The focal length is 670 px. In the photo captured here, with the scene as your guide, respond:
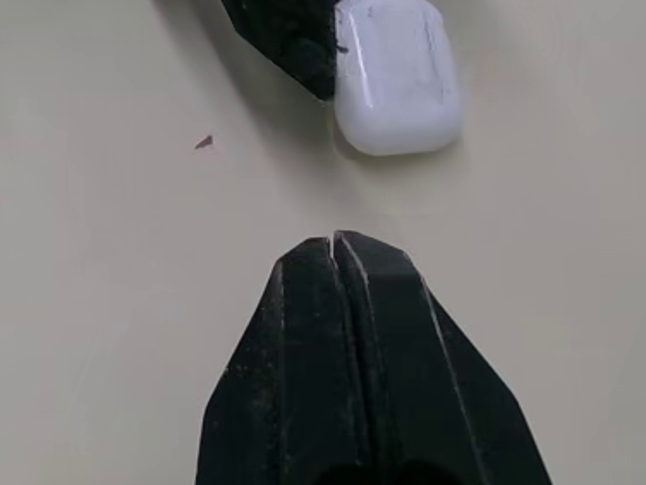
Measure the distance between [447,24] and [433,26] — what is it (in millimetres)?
30

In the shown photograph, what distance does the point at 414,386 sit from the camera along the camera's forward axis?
0.220ft

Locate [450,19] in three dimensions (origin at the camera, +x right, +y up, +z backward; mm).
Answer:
(49, 85, -254)

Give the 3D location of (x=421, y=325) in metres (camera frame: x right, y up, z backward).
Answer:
(0.010, -0.009, -0.073)

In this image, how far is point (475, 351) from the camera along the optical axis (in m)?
0.073

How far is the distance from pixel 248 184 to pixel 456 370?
0.493ft

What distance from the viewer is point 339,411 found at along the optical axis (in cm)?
6.4

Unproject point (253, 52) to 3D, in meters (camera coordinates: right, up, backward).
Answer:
(-0.025, 0.066, -0.228)

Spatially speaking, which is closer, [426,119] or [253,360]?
[253,360]

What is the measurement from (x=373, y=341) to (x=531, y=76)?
20.8cm

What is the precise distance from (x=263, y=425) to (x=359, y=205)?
0.157m

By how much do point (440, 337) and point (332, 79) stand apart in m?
0.134

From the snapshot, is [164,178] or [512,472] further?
[164,178]

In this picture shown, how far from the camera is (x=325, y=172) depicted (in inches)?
8.59

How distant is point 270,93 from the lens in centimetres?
22.4

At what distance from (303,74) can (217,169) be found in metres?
0.043

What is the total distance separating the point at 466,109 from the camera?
23.8 cm

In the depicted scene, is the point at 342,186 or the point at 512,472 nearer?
the point at 512,472

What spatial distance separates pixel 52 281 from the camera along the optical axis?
0.187 m

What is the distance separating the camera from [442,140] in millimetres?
220

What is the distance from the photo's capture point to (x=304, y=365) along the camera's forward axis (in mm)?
68
